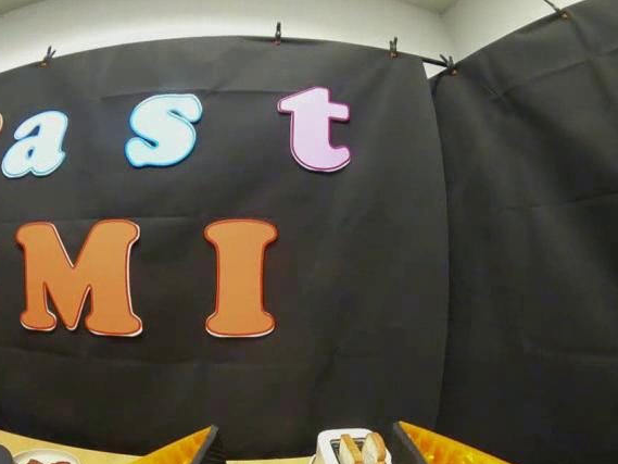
Input: Let me know the depth of point (x=33, y=286). No need to be exact.
Output: 680 millimetres
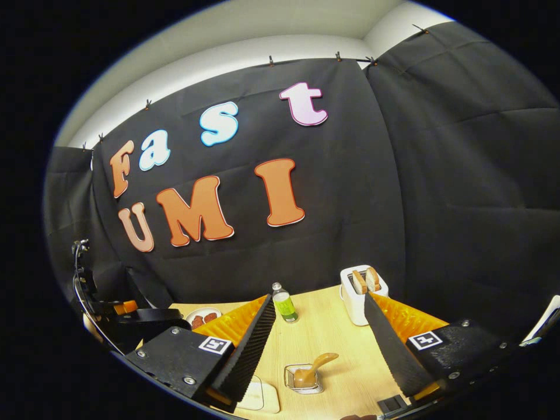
Input: Let me know the depth of the boxy cream toaster at (x=358, y=300). No need to be exact.
Output: 438 millimetres
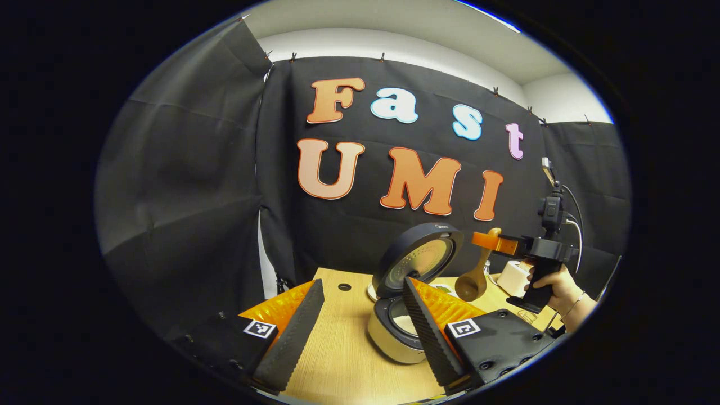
Input: Let me know the depth of point (x=476, y=185). No need to be exact.
Output: 792 millimetres
